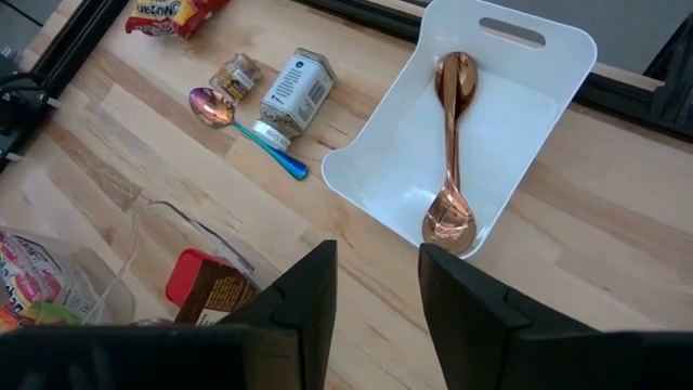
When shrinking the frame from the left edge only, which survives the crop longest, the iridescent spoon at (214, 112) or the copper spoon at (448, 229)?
the copper spoon

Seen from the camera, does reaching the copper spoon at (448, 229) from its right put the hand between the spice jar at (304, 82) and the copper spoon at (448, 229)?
no

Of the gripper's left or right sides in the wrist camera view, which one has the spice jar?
left

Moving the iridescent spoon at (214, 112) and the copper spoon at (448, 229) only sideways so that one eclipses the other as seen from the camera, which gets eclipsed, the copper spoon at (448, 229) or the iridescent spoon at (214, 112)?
the iridescent spoon

